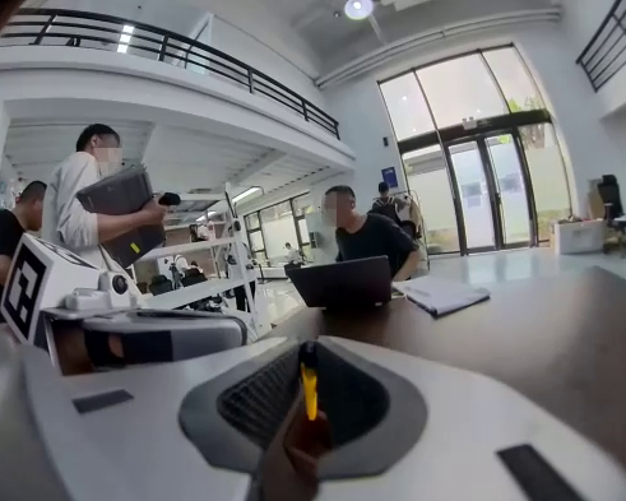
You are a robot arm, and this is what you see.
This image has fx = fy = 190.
Query: What distance is point <408, 72> from the camera at, in meters?
Result: 3.0m
Query: Estimate depth: point <246, 281>. (in meters)
Result: 1.7m
Query: Between point <307, 200> and point <218, 175>, what's the distance, in meters?
Result: 2.4m
Query: Need depth of point <245, 93> from the camera. (in meters)
Result: 1.7m
